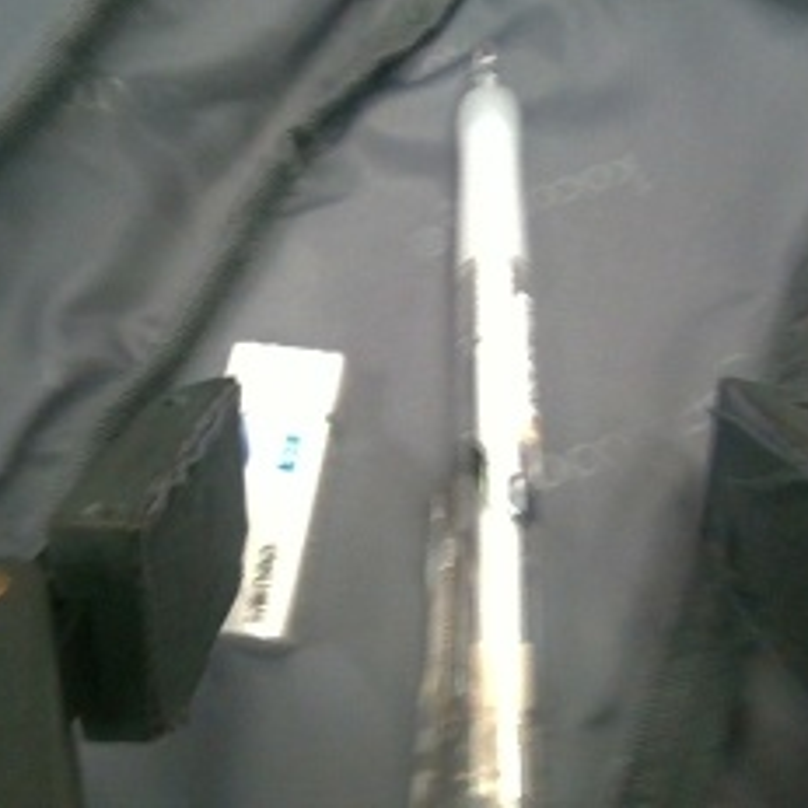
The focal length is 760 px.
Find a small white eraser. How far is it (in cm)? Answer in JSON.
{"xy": [285, 484], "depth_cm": 10.9}
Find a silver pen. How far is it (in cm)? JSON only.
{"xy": [494, 337], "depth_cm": 11.9}
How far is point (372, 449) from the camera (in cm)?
11.8
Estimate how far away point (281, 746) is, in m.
0.102
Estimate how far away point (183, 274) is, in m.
0.134
